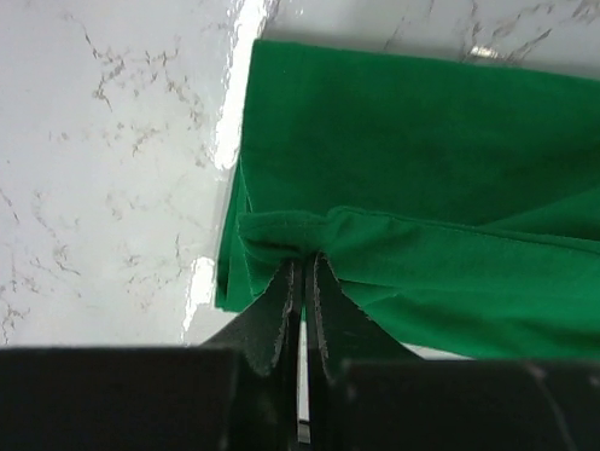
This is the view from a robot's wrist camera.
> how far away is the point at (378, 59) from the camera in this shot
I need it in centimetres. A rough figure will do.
20
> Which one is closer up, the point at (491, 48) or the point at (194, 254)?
point at (491, 48)
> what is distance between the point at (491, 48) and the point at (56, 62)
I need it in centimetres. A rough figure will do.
19
